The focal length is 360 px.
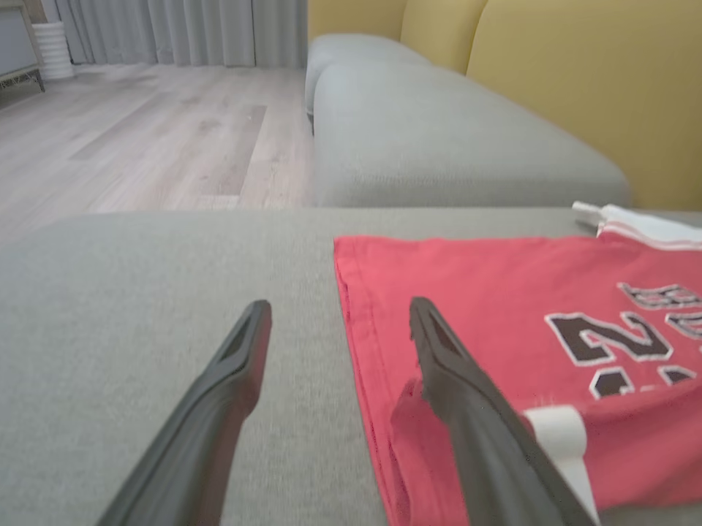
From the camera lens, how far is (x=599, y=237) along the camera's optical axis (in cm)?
34.9

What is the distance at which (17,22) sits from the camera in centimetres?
198.4

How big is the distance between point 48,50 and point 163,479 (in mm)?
3449

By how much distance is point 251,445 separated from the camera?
0.585ft

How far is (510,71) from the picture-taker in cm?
116.2

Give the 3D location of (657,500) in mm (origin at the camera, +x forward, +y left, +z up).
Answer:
(163, -148, -114)

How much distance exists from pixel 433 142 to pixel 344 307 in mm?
495

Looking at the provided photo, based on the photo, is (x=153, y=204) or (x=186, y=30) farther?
(x=186, y=30)

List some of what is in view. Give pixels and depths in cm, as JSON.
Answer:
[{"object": "jersey", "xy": [529, 307], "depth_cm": 26.7}]

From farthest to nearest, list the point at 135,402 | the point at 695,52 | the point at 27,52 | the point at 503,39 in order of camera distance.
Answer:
the point at 27,52
the point at 503,39
the point at 695,52
the point at 135,402

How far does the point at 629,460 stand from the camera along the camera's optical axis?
0.17 m

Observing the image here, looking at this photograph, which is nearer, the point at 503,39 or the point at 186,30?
the point at 503,39

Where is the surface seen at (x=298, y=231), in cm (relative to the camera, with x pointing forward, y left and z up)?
(35.6, 5.2, 3.1)

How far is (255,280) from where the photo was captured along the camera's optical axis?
284 millimetres

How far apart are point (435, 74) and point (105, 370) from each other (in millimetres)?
1296

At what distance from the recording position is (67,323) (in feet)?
0.79

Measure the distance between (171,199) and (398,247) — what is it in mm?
1070

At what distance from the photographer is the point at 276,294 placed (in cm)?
27.1
